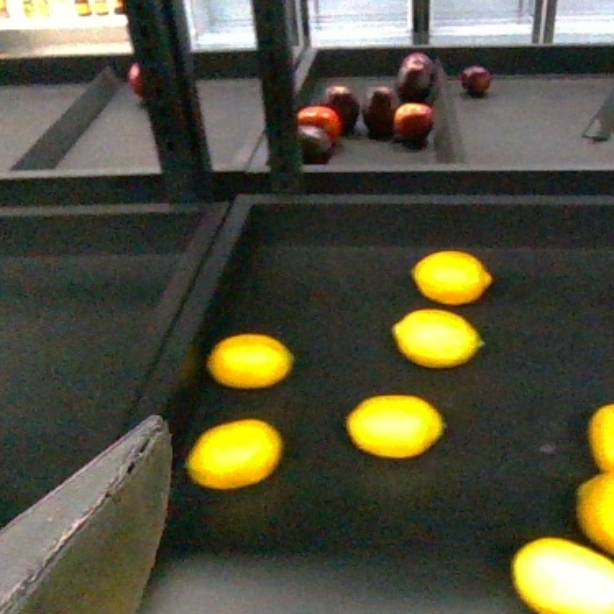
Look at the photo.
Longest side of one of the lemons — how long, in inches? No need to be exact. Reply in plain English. Based on the photo, the length of one of the lemons is estimated at 4 inches.
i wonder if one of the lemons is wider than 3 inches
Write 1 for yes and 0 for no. 0
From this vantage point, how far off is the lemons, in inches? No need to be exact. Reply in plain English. Looking through the camera, the lemons are about 24 inches away.
